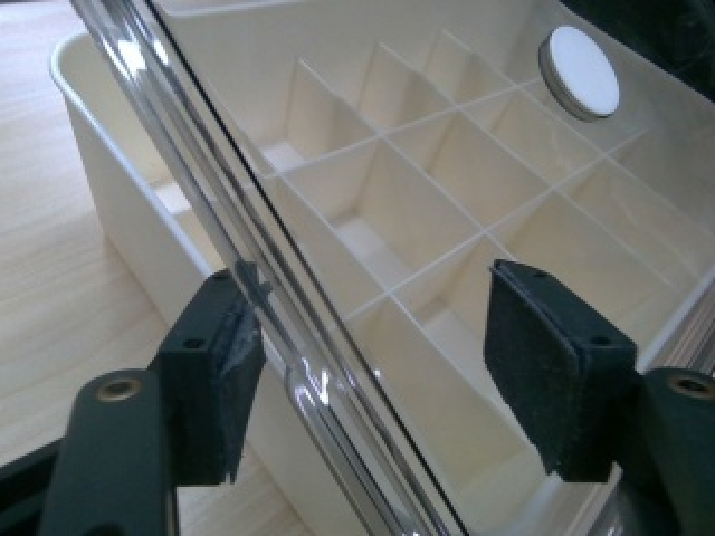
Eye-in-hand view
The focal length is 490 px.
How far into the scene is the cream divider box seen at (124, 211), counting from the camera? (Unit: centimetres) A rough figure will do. 16
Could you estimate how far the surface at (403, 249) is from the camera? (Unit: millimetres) 237
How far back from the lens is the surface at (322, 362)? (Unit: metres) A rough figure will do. 0.08
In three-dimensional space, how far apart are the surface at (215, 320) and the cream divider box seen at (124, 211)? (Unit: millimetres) 107
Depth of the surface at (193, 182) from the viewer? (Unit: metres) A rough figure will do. 0.08
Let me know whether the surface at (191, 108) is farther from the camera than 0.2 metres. No
